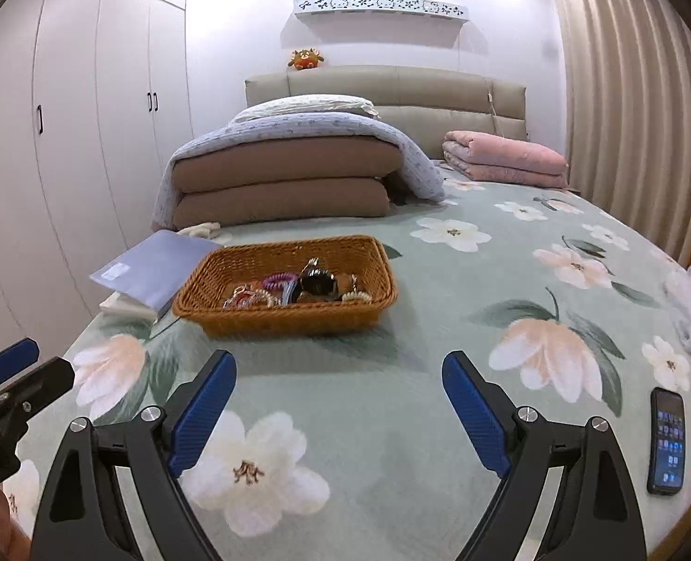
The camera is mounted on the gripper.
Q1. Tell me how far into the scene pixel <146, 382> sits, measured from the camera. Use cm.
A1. About 28.8 centimetres

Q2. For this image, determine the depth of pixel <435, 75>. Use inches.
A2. About 56.6 inches

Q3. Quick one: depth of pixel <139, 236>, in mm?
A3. About 1294 millimetres

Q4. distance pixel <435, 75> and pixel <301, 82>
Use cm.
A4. About 85.8 centimetres

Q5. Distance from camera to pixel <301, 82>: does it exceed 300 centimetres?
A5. No

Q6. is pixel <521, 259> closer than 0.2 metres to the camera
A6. No

